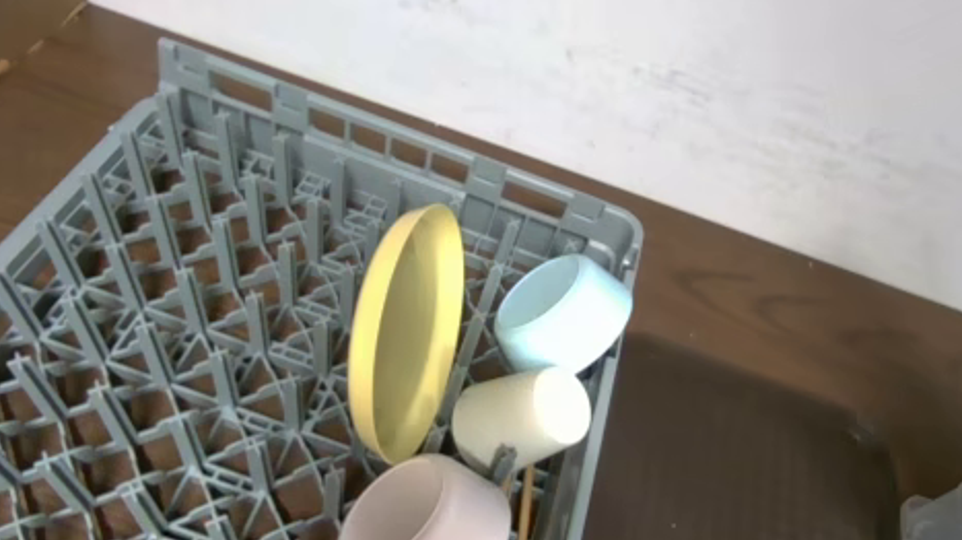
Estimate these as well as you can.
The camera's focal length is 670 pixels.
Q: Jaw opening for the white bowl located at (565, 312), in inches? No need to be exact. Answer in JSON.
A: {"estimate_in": 4}
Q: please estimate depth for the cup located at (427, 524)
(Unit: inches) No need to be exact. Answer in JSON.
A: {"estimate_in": 16}
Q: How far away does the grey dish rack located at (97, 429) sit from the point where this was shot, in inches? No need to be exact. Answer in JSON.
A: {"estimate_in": 20}
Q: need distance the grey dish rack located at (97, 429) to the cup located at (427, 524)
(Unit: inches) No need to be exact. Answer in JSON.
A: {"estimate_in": 11}
